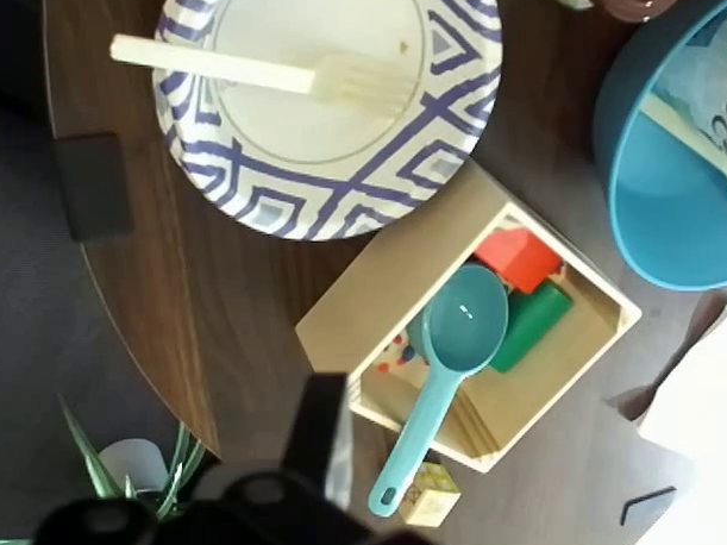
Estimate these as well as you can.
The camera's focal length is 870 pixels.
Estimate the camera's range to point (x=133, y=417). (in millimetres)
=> Approximately 1243 millimetres.
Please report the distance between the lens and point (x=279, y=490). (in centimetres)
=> 11.4 centimetres.
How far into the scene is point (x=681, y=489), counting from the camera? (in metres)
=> 0.727 metres.
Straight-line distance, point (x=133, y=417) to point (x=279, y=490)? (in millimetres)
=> Just about 1183 millimetres.
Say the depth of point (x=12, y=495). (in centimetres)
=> Around 123.3 centimetres.
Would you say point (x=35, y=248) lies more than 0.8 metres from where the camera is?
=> Yes
